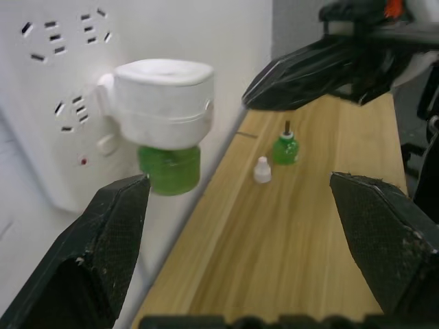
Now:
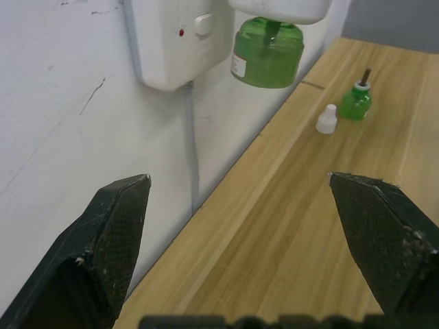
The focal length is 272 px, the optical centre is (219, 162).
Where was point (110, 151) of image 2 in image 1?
hidden
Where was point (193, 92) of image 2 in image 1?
hidden
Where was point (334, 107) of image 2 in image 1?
[265, 159]
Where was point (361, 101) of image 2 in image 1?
[289, 148]
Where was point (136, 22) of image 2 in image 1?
[34, 167]
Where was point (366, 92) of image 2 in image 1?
[292, 139]
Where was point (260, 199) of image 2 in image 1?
[208, 266]
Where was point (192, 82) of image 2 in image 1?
hidden
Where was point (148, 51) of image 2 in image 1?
[52, 187]
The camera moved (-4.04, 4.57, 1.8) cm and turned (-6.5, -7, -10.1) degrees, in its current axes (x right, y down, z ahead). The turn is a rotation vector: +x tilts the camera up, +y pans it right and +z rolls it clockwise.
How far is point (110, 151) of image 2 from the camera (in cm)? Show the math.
In image 1: hidden, so can't triangulate
Depth by eye ~ 18.2 cm
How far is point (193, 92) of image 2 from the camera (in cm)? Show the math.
In image 1: hidden, so can't triangulate
Depth by eye ~ 23.6 cm
